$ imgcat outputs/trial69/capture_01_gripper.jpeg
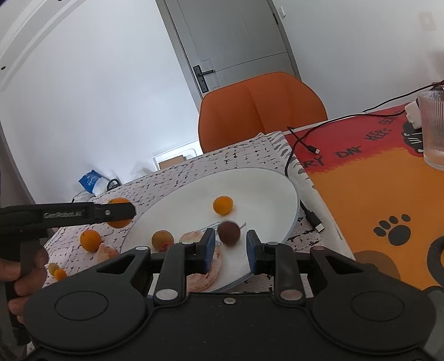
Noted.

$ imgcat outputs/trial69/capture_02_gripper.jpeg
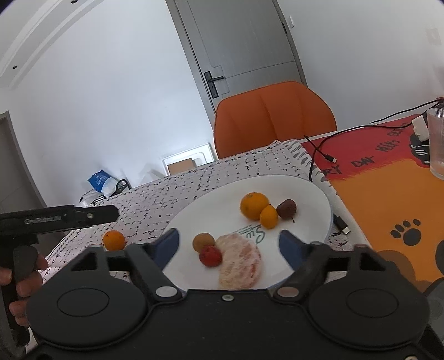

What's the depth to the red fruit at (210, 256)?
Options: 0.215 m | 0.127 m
0.215 m
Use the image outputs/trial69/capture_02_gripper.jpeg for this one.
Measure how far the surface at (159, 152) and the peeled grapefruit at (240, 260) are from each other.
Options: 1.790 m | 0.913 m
1.790 m
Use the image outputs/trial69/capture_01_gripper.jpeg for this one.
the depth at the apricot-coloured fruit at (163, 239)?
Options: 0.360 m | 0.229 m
0.229 m
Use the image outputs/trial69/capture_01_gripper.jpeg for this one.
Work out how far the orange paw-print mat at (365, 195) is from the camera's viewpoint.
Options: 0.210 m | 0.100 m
0.210 m
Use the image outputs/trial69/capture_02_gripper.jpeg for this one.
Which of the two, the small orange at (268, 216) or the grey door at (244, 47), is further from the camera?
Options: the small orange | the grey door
the grey door
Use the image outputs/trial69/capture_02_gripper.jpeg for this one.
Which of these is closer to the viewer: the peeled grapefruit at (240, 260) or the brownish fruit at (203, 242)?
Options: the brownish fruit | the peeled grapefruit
the peeled grapefruit
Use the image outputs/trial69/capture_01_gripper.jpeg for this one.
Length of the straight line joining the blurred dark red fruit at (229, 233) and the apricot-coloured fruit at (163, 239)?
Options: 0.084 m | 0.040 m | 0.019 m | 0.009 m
0.084 m
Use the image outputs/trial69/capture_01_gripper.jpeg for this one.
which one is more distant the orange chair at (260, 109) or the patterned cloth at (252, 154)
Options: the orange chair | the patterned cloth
the orange chair
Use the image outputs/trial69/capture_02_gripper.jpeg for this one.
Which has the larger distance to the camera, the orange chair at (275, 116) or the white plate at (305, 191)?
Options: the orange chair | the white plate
the orange chair
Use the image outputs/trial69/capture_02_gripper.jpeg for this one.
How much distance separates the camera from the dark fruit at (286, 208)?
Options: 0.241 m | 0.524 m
0.241 m
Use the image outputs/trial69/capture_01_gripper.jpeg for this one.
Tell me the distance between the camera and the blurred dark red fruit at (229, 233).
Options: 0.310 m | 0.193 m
0.193 m
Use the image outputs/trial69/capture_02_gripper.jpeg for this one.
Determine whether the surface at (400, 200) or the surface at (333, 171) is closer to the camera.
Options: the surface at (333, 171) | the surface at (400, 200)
the surface at (400, 200)
